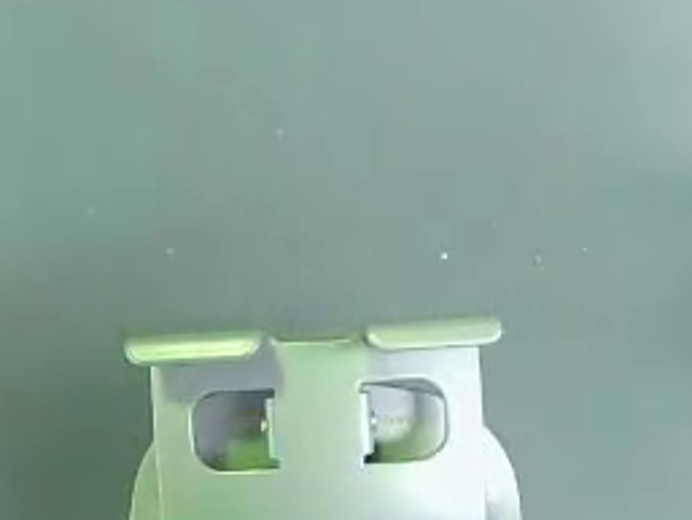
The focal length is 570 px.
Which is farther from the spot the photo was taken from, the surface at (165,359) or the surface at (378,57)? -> the surface at (378,57)
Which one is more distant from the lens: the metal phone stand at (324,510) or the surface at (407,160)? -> the surface at (407,160)
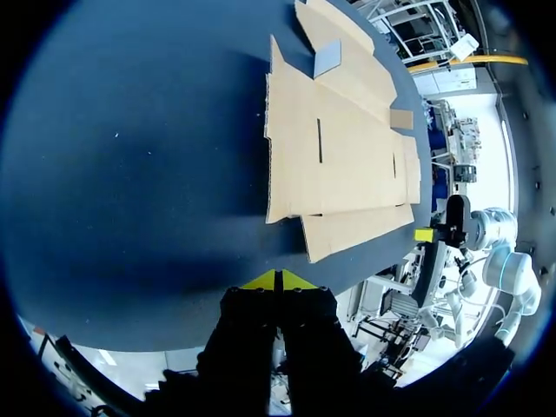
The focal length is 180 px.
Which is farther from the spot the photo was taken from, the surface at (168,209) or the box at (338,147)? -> the box at (338,147)
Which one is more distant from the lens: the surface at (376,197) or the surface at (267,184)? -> the surface at (376,197)
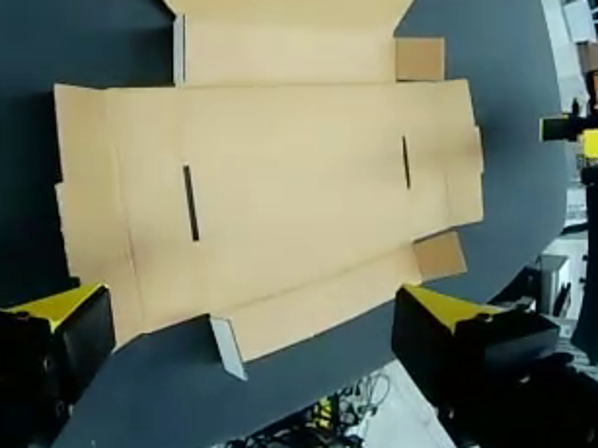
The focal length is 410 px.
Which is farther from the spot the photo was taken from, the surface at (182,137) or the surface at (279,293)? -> the surface at (279,293)
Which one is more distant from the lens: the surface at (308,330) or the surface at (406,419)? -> the surface at (406,419)
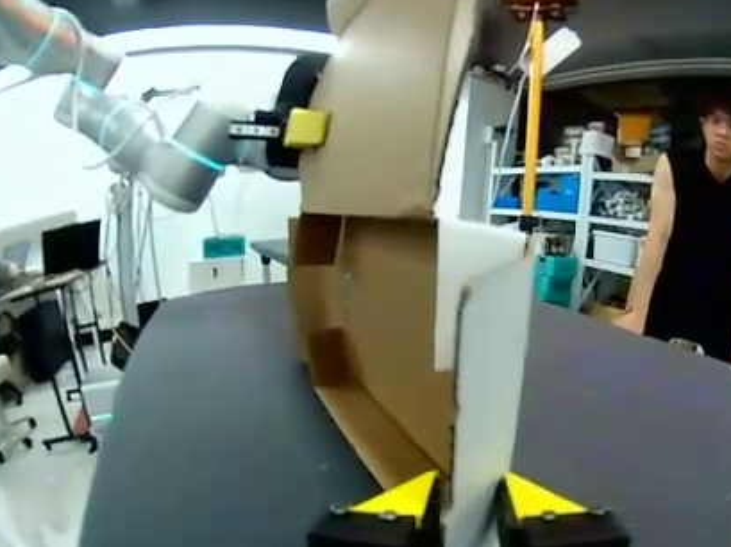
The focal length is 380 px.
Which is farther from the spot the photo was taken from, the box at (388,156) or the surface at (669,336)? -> the surface at (669,336)
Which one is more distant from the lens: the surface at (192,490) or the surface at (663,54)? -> the surface at (663,54)
